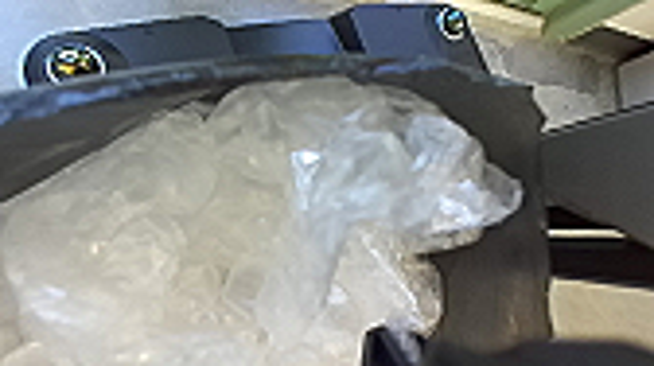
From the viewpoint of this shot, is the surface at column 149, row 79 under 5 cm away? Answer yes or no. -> no
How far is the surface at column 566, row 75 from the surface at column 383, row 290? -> roughly 1.38 m
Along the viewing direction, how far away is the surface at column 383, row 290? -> roughly 0.15 m
